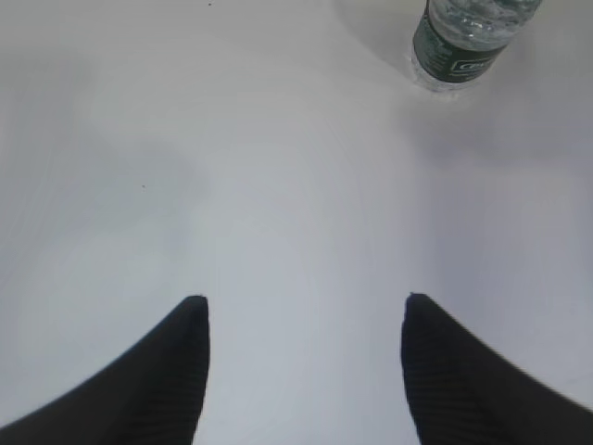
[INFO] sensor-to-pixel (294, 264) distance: 362 millimetres.
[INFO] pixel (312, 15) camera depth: 380 millimetres.
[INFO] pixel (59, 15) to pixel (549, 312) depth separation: 62 millimetres.
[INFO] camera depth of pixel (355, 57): 373 millimetres.
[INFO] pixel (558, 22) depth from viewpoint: 359 millimetres.
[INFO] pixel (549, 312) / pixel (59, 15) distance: 470 millimetres.
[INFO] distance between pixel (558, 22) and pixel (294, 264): 281 millimetres.
